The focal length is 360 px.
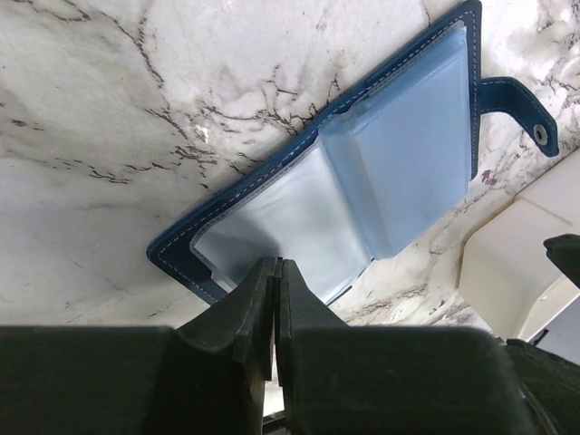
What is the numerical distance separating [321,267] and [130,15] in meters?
0.127

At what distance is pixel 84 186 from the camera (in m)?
0.103

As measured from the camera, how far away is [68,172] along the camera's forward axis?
98 mm

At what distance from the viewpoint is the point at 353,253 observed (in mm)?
184

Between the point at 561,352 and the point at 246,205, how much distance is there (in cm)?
82.7

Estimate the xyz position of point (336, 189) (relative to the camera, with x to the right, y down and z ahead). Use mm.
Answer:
(19, -14, 153)

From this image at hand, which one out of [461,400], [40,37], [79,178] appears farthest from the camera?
[79,178]

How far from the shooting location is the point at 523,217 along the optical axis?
25.5 cm

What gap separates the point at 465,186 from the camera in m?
0.187

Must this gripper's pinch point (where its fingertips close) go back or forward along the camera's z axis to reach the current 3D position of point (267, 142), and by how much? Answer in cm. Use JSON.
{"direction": "back", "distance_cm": 2.1}

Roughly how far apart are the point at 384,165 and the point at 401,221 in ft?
0.132

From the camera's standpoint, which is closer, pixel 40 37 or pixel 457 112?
pixel 40 37

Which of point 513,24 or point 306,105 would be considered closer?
point 306,105

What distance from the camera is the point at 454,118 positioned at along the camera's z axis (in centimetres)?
15.1

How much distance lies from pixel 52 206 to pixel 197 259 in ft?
0.168

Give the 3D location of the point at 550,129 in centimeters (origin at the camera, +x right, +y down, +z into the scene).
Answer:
(11.1, -4.0, 15.1)

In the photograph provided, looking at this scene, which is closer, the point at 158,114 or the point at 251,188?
the point at 158,114

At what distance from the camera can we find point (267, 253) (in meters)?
0.152

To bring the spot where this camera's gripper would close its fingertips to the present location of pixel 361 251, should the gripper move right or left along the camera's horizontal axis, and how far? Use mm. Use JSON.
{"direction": "right", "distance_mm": 42}

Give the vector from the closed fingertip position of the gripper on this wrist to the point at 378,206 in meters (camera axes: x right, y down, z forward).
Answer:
(0.045, -0.026, 0.009)

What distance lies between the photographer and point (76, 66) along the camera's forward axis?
86 millimetres

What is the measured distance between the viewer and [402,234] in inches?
7.11

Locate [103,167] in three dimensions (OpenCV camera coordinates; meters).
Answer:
(-0.055, -0.016, 0.102)

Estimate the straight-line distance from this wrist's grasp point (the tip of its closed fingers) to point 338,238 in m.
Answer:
0.037

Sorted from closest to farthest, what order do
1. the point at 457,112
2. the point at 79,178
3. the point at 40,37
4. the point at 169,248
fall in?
the point at 40,37 → the point at 79,178 → the point at 169,248 → the point at 457,112

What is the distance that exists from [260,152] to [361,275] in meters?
0.116

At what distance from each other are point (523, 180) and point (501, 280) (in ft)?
0.264
